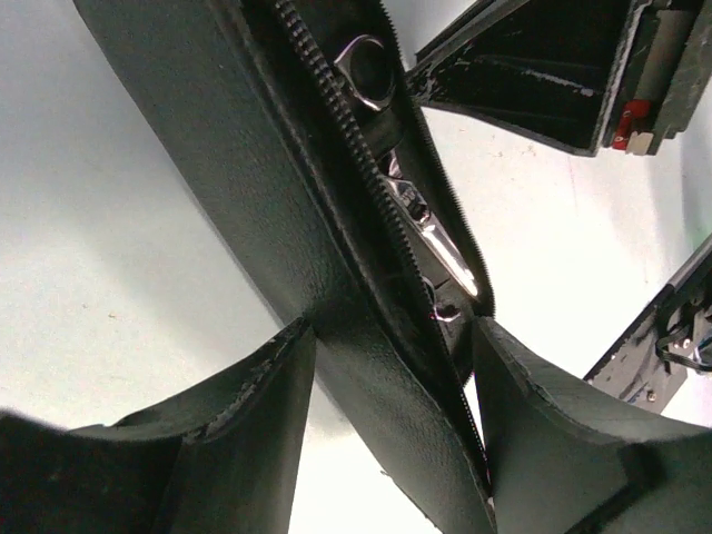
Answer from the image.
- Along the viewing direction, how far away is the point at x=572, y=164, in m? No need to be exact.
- 0.29m
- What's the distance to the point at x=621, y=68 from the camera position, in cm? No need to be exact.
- 14cm
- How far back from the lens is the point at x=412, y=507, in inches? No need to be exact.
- 11in
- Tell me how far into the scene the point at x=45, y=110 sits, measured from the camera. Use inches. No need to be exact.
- 6in
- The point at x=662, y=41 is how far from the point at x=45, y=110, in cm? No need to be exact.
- 18cm
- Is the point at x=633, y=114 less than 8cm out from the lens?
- nope
